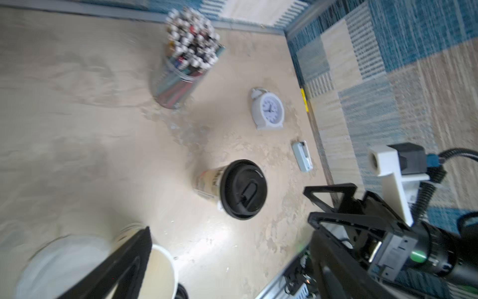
Euclidean distance to the black lid from fingertips:
15.3 centimetres
